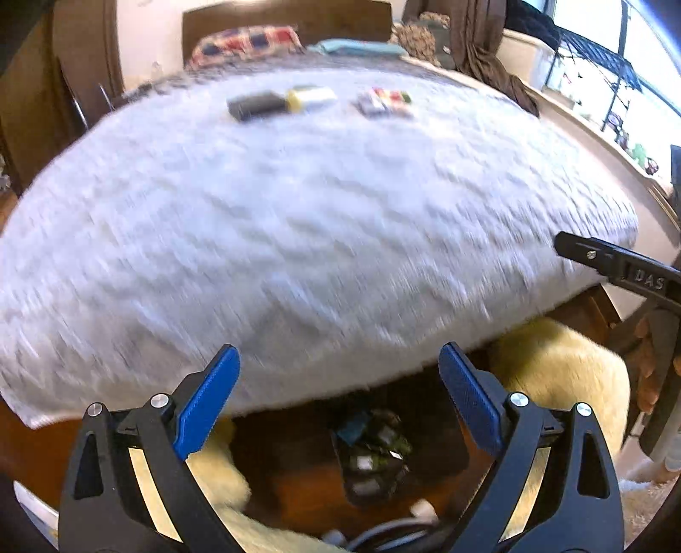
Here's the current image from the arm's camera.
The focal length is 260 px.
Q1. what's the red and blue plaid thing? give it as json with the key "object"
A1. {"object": "pillow"}

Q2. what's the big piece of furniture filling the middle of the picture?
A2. it's a bed with a pale, textured cover on it.

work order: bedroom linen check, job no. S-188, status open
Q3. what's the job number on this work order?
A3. the job number is S-188.

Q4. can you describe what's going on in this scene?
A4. it's a bedroom seen from a gripper camera, with a large bed under a pale textured cover and a few small items lying on top. there are pillows by the wooden headboard and a bright window with a brown curtain on the right. fluffy yellow material and a dark container-like thing with bits in it can be seen near the floor.

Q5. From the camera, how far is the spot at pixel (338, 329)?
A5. About 6.6 inches.

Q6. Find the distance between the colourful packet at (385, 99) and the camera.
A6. About 13.0 inches.

